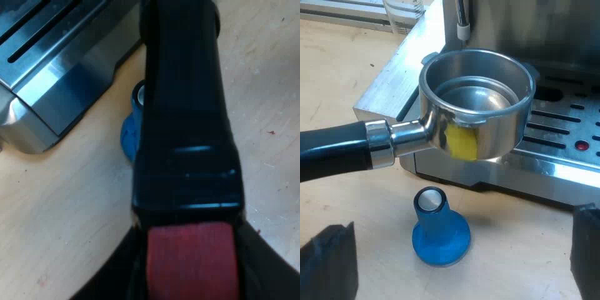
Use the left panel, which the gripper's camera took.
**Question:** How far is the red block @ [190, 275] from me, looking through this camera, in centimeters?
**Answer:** Roughly 8.1 centimeters.

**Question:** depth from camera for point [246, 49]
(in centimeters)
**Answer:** Its depth is about 30.5 centimeters.

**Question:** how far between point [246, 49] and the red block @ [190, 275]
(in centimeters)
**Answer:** Best guess: 25.8 centimeters.

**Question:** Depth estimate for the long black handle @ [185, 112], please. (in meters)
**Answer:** It's about 0.094 meters away.

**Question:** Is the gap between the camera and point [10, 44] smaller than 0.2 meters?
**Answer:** No

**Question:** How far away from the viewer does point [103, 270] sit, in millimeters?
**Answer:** Roughly 86 millimeters.

